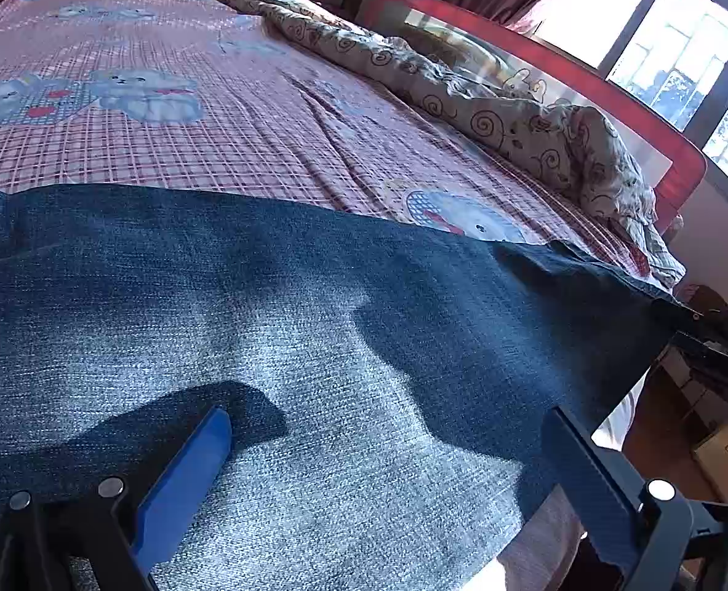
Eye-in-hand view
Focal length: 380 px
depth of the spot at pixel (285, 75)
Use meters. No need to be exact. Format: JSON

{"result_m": 0.49}

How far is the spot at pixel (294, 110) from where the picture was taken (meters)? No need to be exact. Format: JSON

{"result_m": 0.37}

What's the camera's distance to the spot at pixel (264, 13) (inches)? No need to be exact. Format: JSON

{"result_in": 33}

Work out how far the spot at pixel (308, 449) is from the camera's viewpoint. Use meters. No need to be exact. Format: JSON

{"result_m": 0.11}

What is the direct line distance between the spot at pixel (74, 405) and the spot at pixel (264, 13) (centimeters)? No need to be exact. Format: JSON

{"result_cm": 116}

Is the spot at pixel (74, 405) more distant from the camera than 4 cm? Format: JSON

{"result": true}

